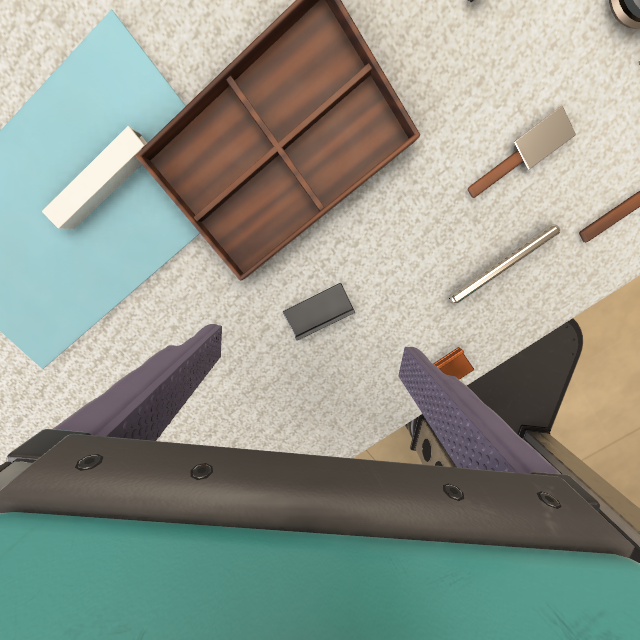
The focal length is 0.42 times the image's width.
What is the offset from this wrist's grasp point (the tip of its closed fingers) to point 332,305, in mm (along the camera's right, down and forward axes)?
(20, -40, 144)

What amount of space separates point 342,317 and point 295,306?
58 mm

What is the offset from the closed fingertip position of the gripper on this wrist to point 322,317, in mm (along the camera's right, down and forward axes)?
(8, -26, 148)

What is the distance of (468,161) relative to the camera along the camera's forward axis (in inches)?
12.37

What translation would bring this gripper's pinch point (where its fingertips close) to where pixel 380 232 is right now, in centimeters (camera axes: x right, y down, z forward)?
(7.4, -12.3, 12.6)

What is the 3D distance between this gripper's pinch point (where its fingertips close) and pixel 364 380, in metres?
0.194

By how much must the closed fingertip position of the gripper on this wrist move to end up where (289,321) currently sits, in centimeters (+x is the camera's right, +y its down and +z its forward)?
(-3.3, -2.1, 14.9)

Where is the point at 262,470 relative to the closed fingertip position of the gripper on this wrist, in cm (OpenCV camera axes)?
(-0.9, 1.2, -14.0)

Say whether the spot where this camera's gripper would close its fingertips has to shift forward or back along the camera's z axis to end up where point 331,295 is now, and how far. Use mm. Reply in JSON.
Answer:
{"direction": "forward", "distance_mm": 141}

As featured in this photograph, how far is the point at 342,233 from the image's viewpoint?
332mm

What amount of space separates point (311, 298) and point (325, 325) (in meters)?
0.037

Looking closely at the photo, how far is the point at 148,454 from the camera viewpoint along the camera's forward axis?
0.067 meters

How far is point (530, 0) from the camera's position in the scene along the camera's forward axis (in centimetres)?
27.8

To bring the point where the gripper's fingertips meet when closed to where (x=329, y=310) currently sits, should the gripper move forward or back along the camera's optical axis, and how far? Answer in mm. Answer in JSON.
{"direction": "forward", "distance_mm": 146}

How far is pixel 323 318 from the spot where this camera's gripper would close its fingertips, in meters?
0.151

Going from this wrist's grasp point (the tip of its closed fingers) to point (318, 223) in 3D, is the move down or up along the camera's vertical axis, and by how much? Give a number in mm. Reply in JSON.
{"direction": "up", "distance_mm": 132}

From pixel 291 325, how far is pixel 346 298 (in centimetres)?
7.5

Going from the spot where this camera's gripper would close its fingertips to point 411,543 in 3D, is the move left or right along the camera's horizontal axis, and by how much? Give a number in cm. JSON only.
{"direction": "right", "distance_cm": 2.2}

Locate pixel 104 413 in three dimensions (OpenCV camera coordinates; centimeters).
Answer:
(-7.0, 3.1, 9.4)

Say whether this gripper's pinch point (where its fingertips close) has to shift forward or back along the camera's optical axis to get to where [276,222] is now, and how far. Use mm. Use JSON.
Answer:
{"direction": "forward", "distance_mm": 117}
